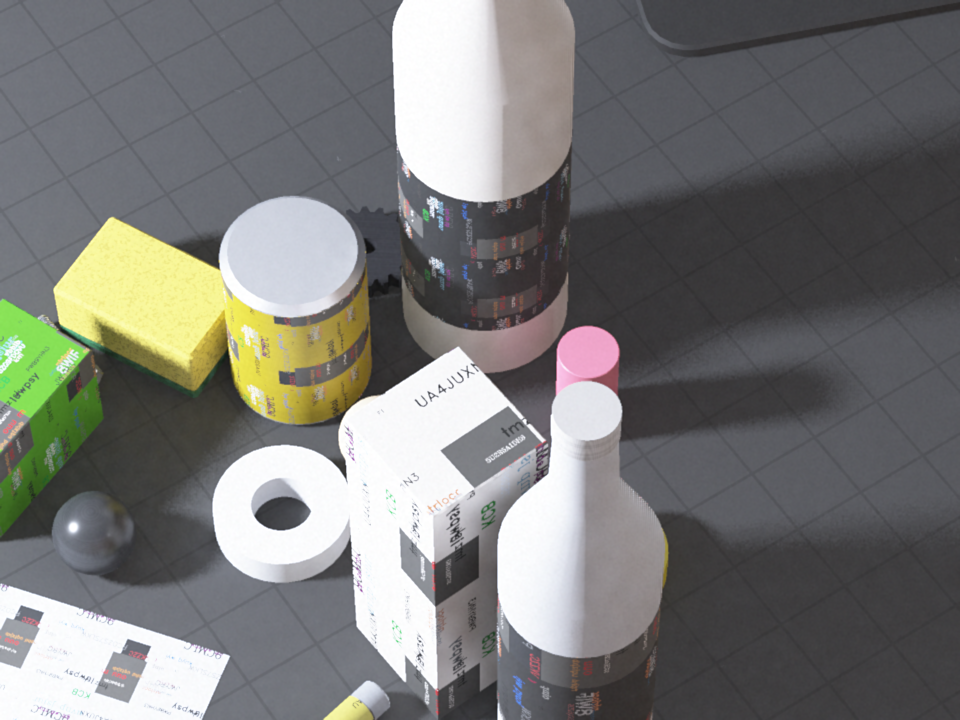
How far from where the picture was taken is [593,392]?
1585 millimetres

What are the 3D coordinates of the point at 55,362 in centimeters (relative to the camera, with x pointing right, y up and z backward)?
(-21.6, -0.1, -187.5)

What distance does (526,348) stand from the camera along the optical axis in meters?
1.941

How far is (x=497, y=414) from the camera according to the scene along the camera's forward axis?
5.584 feet

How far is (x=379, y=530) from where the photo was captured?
68.80 inches

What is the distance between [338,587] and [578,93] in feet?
1.116

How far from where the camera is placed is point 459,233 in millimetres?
1846

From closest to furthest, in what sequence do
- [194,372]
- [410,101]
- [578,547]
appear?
[578,547], [410,101], [194,372]

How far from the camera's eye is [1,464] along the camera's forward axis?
1.852 m

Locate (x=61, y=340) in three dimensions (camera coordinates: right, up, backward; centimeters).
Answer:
(-21.4, 1.0, -188.2)

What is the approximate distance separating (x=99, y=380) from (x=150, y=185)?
0.429 feet

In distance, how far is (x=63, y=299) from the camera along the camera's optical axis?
6.344 ft

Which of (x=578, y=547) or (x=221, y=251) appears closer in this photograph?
(x=578, y=547)

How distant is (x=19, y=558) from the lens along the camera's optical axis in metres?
1.889

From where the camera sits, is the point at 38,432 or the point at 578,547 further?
the point at 38,432

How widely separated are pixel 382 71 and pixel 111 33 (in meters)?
0.155

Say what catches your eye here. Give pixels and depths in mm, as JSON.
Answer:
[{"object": "box", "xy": [436, 523], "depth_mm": 1678}, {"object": "can", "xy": [296, 309], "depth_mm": 1842}]

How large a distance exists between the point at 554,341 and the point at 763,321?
11.2 cm
